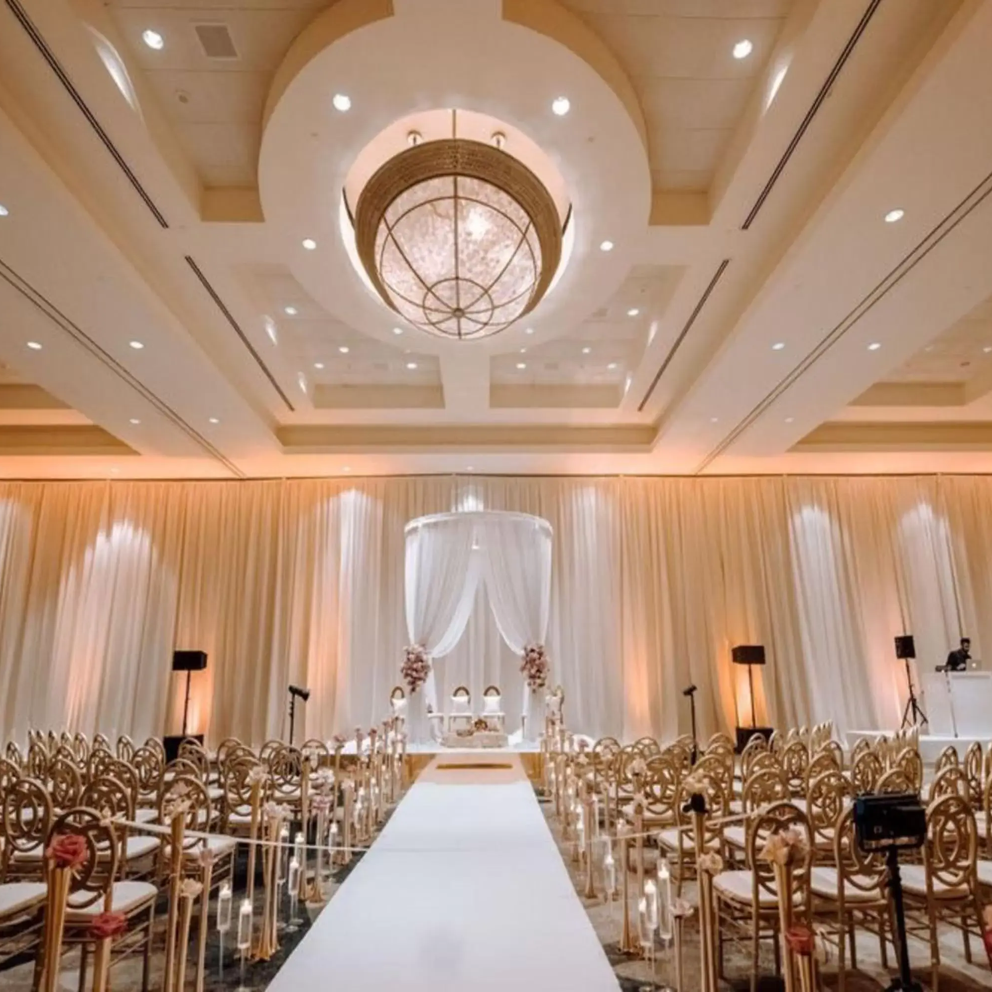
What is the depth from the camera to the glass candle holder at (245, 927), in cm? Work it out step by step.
Opposite edges: (246, 898), (243, 956)
Physical size across the line of sight ≈ 28.0 cm
Apparent size = √((246 - 243)² + (956 - 898)²) = 58 px
Focal length ≈ 690 px
Distance = focal length × physical size / apparent size = 690 × 28.0 / 58 = 333.1 cm
